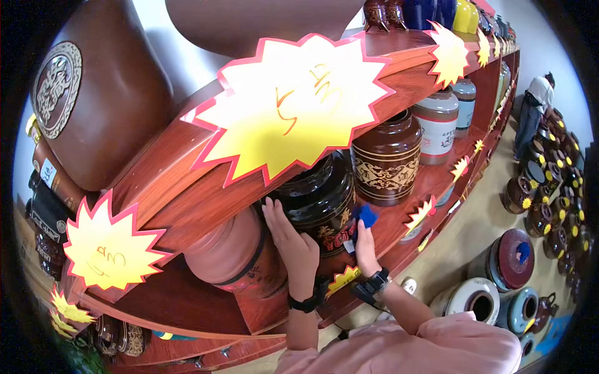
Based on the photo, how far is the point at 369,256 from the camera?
38.3cm

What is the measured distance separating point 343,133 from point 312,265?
255 mm

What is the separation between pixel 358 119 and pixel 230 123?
0.319 ft

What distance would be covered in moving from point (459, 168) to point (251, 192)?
689 millimetres

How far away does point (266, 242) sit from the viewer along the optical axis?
0.347 m

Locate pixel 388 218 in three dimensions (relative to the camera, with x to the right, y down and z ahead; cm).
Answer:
(22.6, 7.7, 49.6)

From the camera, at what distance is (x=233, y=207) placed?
14.2 cm

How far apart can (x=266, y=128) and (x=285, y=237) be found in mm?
244

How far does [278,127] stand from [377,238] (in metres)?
0.443

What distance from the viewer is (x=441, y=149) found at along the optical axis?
1.609ft

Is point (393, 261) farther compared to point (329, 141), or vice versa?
point (393, 261)

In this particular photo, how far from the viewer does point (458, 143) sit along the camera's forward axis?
0.646 meters

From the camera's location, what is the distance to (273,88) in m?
0.097

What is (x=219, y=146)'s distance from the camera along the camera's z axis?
99 millimetres

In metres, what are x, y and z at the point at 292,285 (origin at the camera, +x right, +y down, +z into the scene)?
(-0.027, 0.182, 0.336)

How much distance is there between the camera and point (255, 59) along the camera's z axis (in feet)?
0.290

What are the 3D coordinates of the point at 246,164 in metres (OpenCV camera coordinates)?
(-0.038, -0.017, 0.118)

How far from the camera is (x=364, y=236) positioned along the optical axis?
41.1 centimetres
